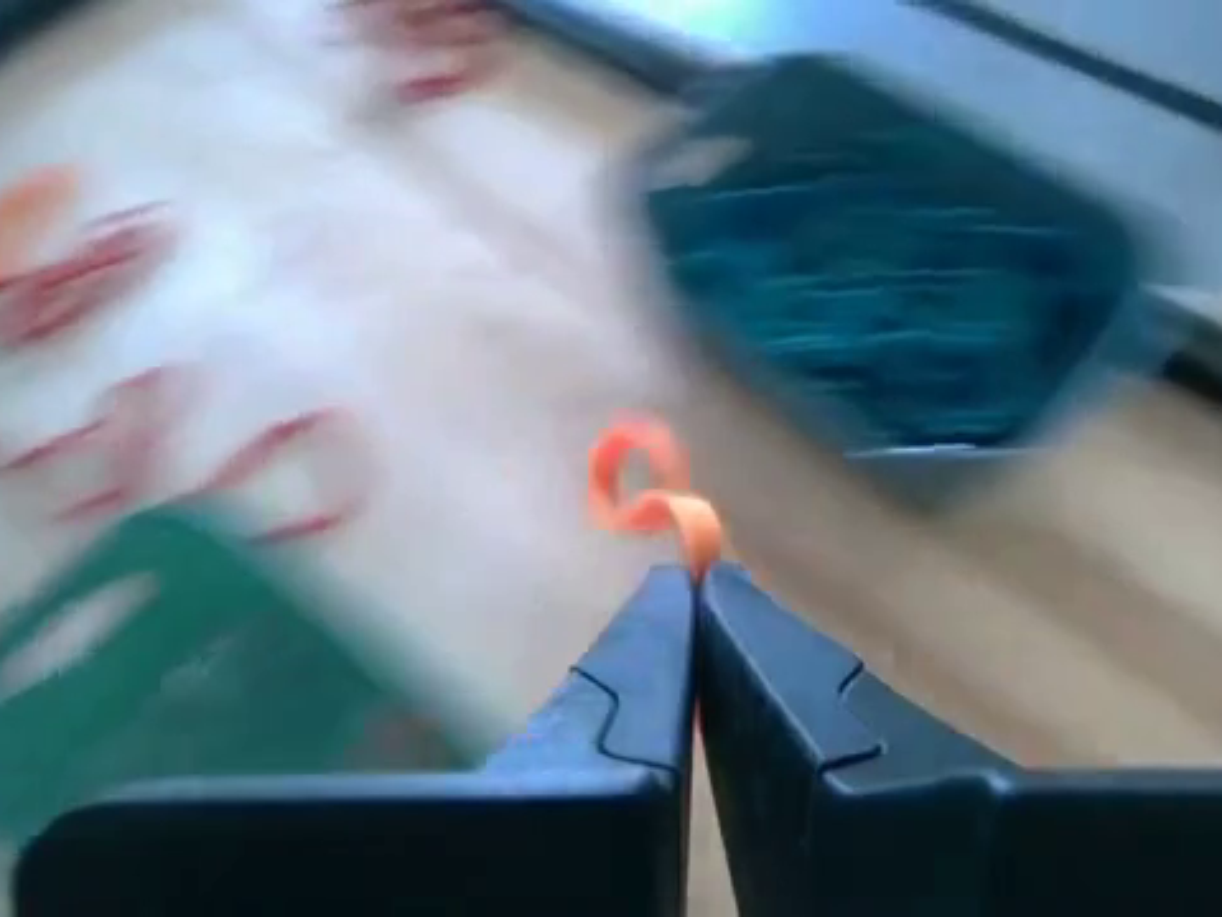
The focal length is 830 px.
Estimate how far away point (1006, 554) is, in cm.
25.4
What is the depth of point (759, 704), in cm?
7.2
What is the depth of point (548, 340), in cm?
30.7
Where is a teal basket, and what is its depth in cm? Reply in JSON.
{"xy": [894, 271], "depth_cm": 26.4}
